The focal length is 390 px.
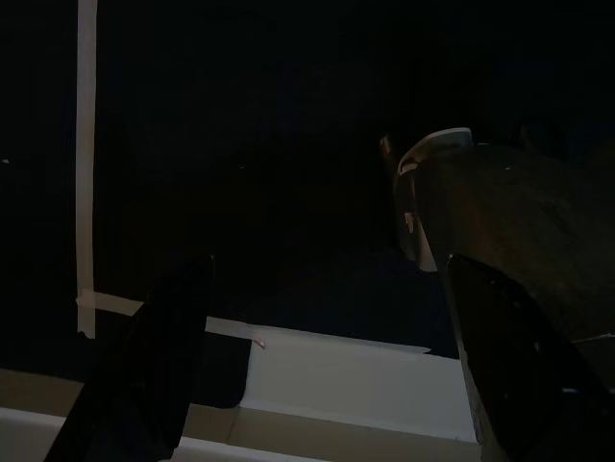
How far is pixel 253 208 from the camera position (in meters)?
0.622

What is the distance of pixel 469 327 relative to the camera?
0.329 feet

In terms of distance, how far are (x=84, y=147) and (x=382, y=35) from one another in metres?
0.491

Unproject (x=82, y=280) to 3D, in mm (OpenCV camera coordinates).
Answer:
(-392, 95, 663)

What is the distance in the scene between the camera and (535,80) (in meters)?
0.569

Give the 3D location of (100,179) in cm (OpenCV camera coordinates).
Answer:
(-34.0, -7.3, 62.8)

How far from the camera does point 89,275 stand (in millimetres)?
661

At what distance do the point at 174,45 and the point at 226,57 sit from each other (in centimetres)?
8.0

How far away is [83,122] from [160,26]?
0.635 feet

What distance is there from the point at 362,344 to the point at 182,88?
0.503 meters

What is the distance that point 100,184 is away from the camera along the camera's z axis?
24.77 inches

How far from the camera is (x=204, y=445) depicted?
62.2cm

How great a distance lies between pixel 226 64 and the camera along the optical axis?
57.9 cm

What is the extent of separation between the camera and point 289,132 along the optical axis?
592 mm

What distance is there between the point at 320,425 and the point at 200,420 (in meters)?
0.207

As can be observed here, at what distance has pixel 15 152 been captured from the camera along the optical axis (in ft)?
2.058

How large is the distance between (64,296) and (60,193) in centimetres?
17.9

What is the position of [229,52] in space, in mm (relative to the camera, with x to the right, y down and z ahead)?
(-121, -254, 575)
